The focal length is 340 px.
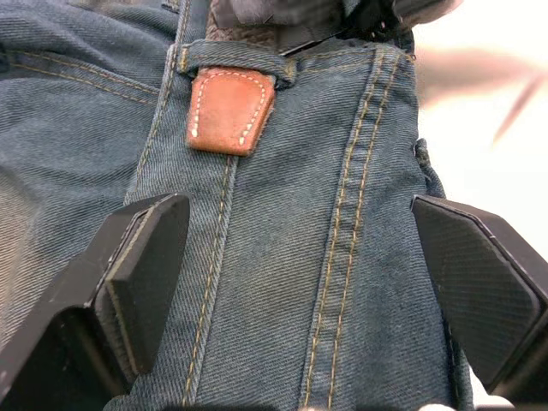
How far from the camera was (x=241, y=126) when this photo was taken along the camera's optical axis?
0.404ft

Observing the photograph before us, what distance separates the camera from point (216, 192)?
0.12 meters

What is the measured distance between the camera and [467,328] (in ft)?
0.24

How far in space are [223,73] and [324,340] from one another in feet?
0.34

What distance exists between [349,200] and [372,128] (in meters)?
0.03

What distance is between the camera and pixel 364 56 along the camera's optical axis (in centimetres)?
13.9

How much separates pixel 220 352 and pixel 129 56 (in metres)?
0.12

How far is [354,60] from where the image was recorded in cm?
13.9

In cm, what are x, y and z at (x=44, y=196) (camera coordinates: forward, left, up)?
(10.9, 7.6, 0.3)

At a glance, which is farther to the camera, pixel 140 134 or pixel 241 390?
pixel 140 134

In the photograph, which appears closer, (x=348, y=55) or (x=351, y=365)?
(x=351, y=365)

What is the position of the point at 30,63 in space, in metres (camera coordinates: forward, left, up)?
(0.133, 0.098, 0.057)

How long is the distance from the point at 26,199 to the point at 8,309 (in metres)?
0.04

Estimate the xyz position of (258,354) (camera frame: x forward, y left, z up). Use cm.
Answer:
(9.7, 0.5, -4.3)

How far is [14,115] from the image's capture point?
0.404 ft

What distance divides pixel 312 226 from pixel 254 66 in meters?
0.07

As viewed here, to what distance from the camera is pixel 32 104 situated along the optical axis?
0.13 metres

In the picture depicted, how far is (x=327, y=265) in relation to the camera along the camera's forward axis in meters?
0.11

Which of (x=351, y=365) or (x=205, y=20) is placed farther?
(x=205, y=20)

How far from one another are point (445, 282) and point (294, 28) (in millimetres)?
115

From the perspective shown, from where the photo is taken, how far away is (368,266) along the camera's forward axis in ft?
0.36
